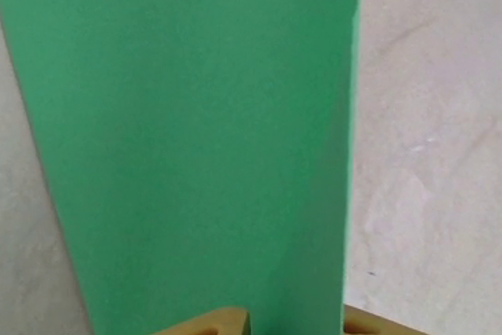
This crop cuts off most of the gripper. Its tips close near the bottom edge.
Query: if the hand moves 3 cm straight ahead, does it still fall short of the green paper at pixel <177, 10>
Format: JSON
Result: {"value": true}
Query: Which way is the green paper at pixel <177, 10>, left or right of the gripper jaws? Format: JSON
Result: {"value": "left"}
